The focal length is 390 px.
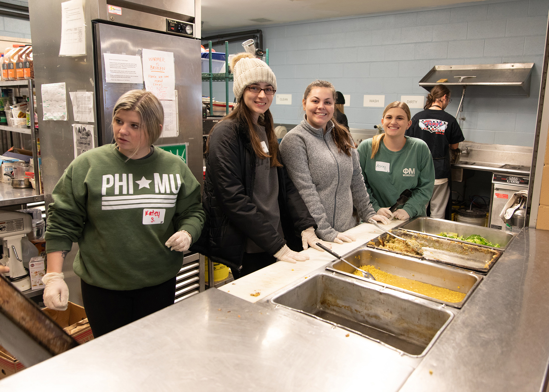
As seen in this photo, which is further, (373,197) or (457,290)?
(373,197)

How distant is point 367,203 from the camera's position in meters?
2.44

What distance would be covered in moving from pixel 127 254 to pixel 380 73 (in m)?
5.24

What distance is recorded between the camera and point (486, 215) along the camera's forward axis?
16.1 ft

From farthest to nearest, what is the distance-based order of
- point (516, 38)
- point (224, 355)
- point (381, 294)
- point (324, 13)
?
point (324, 13) → point (516, 38) → point (381, 294) → point (224, 355)

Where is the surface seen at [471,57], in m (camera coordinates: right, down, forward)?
(2.58, -1.81, 5.11)

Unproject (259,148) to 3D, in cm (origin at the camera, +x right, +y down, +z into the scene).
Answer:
(-7, -23, 185)

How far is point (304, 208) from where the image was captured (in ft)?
6.59

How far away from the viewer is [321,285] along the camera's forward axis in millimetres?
1521

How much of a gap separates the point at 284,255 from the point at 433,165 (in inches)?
53.7

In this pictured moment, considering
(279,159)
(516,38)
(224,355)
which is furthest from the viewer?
(516,38)

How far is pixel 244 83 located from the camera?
1.83 m

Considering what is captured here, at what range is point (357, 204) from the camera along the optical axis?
2.45 metres

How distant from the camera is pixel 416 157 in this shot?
252cm

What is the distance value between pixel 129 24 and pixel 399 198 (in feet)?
6.32

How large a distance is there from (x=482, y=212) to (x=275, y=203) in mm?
3971

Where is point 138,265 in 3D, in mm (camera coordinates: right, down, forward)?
(-565, 290, 1628)

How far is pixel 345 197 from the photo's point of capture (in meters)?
2.24

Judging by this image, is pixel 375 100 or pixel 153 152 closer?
pixel 153 152

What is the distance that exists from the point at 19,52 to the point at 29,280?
1.66m

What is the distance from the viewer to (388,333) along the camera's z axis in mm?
1400

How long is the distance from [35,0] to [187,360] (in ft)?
8.10

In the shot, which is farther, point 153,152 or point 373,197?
point 373,197
